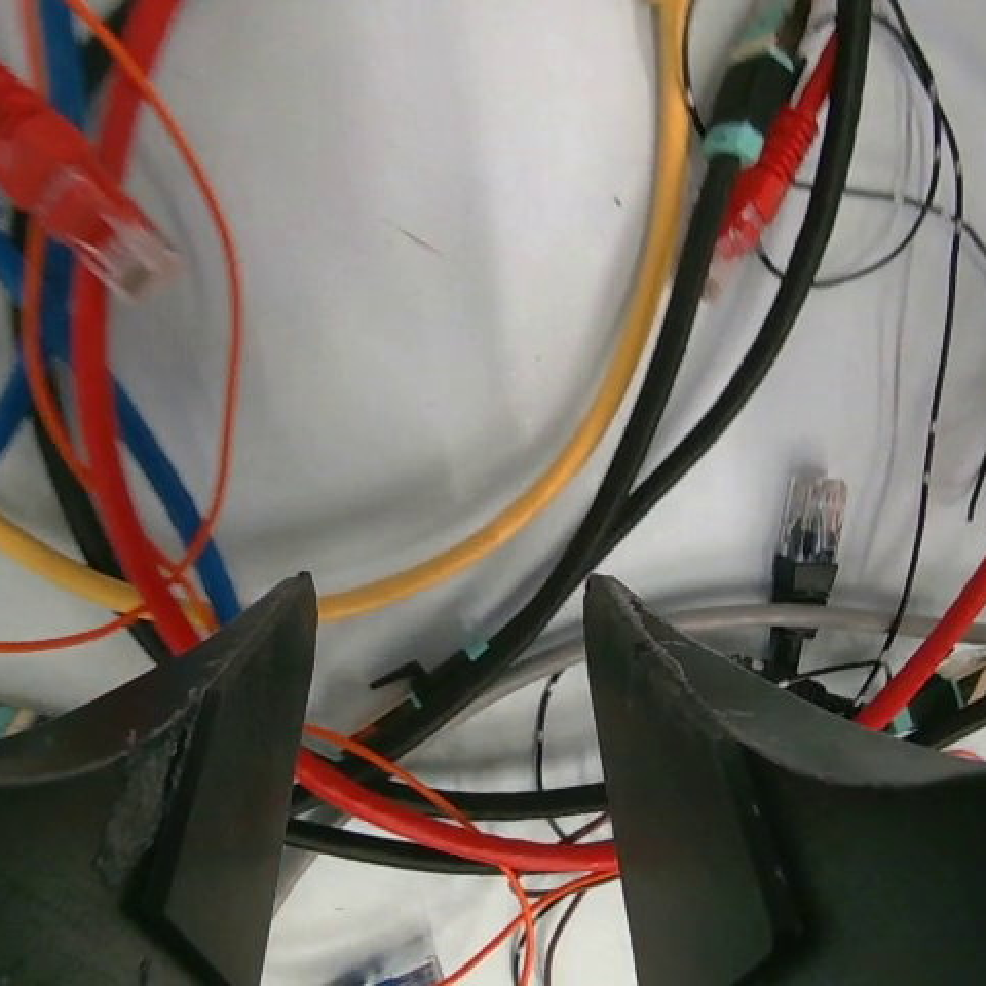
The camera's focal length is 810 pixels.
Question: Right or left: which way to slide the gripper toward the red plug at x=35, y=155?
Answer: Left.

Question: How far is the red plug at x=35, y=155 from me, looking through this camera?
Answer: Approximately 4.7 inches.

